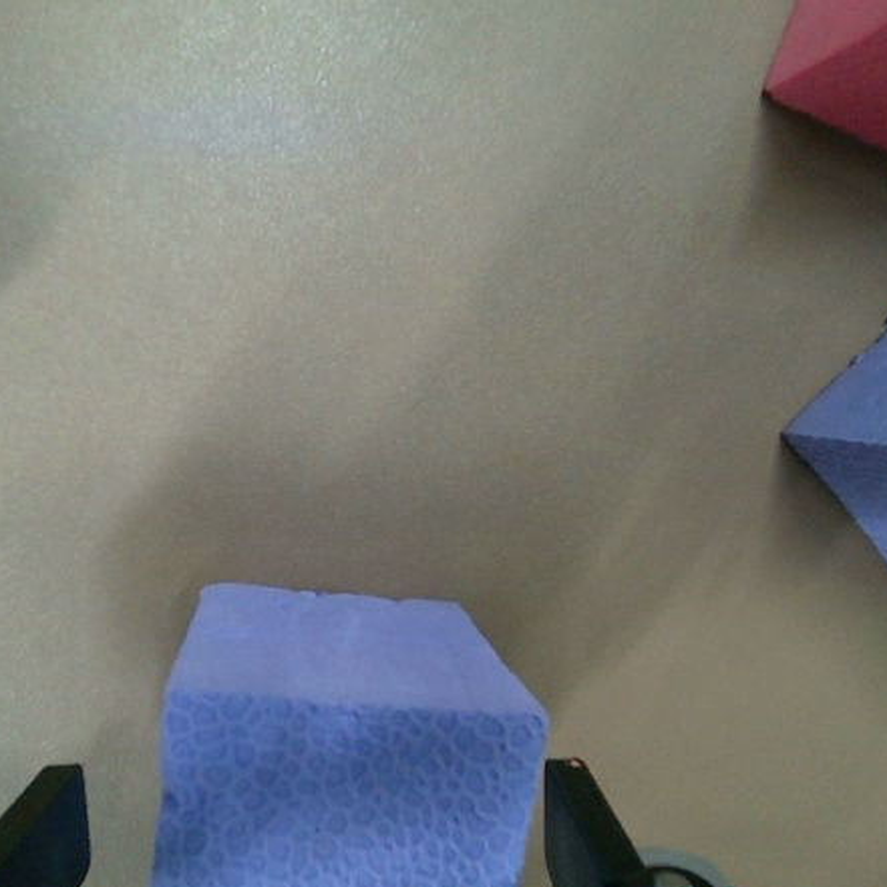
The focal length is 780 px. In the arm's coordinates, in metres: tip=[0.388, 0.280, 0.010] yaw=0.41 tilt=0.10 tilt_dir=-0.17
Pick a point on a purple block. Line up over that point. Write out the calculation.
Purple block: at (348, 805)
Spot straight below the gripper: (317, 769)
Offset right in the image ≈ 0.005 m
Offset up in the image ≈ 0.021 m (as if seen from straight overhead; perspective puts the point's pixel below the landing spot)
Image right, in the arm's axes = (cos(yaw), sin(yaw)) = (cos(0.41), sin(0.41)) = (0.917, 0.399)
Image up, in the arm's axes = (-sin(yaw), cos(yaw)) = (-0.399, 0.917)
Move = offset right × image right + offset up × image up = 0.005 × (0.917, 0.399) + 0.021 × (-0.399, 0.917) = (-0.004, 0.021) m
Target = tip + move = (0.388, 0.280) + (-0.004, 0.021) = (0.384, 0.301) m
Length of the move = √((-0.004)² + 0.021²) = 0.021 m
Lined up before moving (within 0.02 m)? 0.021 ≥ 0.02, so no
